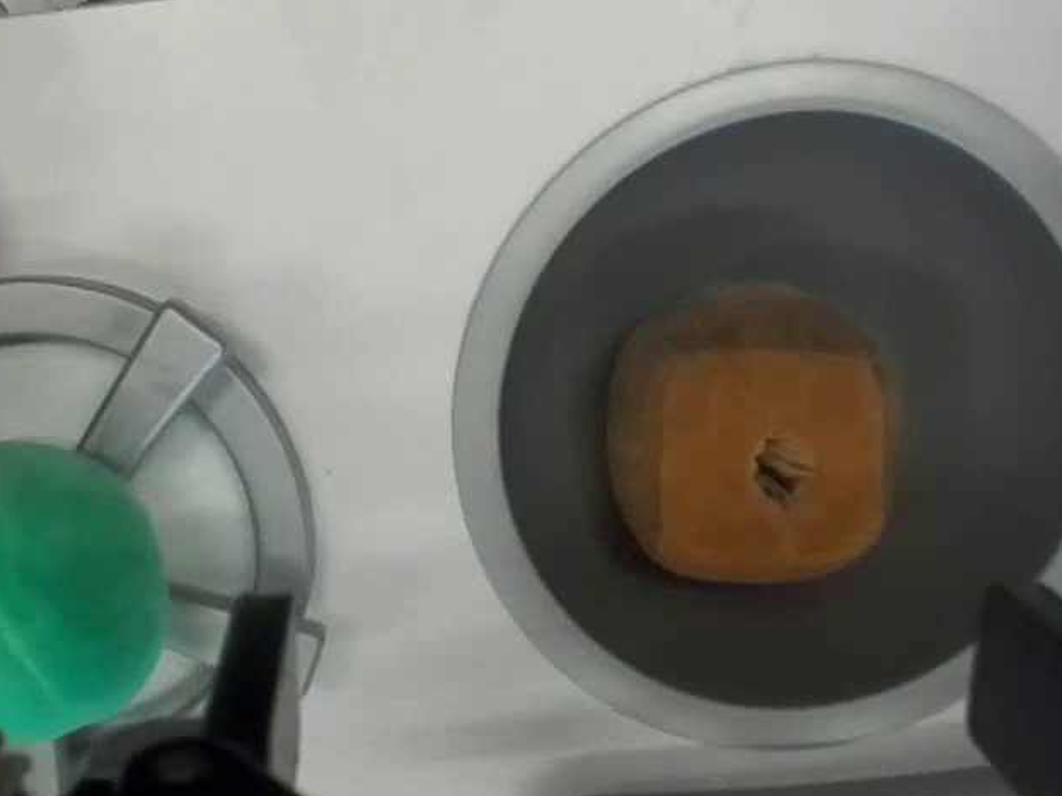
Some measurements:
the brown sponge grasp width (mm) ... 67
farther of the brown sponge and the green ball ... brown sponge
